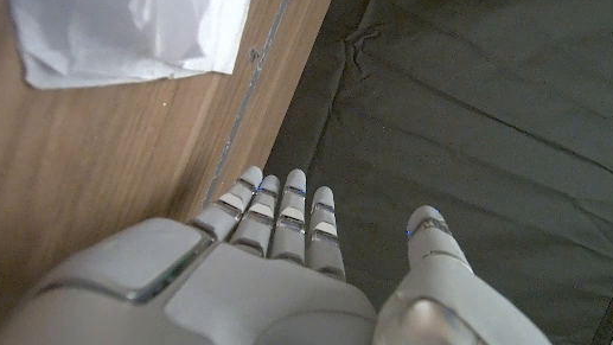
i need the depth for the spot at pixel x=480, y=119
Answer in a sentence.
Along the camera's viewing axis, the spot at pixel x=480, y=119 is 52.7 cm out.

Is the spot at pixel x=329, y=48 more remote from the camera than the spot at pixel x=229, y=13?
yes

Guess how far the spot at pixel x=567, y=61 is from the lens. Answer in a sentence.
The range from the camera to the spot at pixel x=567, y=61 is 53.4 cm.

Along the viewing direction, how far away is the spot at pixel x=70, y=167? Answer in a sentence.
In this image, the depth of the spot at pixel x=70, y=167 is roughly 9.9 cm.

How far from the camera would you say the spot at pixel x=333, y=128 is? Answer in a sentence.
The distance from the camera to the spot at pixel x=333, y=128 comes out to 51.8 cm.

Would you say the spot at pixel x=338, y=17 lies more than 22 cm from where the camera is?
yes

